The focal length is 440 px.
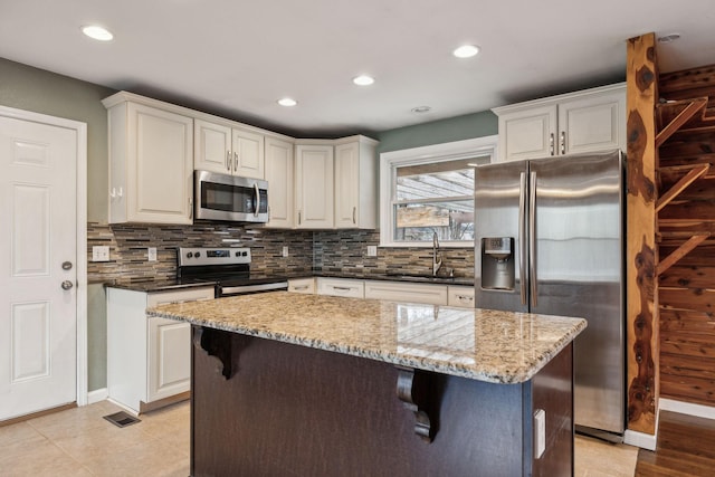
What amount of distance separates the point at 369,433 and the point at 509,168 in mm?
2062

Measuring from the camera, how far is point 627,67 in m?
2.55

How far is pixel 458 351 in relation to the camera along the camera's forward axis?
118cm

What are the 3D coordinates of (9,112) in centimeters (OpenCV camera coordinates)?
(-222, -81, 284)

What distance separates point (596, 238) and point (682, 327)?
114 centimetres

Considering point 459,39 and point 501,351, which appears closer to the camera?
point 501,351

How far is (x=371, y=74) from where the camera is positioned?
3100 mm

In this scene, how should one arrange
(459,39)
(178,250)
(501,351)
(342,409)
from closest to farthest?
(501,351) < (342,409) < (459,39) < (178,250)

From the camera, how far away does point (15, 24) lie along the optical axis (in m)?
2.40

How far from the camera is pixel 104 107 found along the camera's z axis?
3.30m

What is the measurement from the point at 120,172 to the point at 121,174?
0.08 feet

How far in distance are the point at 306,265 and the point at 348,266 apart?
1.69ft

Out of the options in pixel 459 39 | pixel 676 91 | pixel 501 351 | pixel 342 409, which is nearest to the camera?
pixel 501 351

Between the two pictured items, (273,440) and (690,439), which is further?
(690,439)

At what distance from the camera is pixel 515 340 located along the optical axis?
1313mm

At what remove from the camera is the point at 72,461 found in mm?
2375

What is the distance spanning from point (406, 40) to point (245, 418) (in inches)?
85.7

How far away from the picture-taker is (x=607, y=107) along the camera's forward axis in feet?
9.84

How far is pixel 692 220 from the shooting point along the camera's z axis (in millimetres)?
2742

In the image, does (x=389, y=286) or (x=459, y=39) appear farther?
(x=389, y=286)

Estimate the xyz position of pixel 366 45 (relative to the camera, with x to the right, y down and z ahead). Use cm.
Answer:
(6, -115, 265)

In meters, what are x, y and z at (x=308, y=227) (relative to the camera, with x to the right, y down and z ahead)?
(-0.49, -0.11, 4.48)

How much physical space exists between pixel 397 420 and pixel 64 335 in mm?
2730
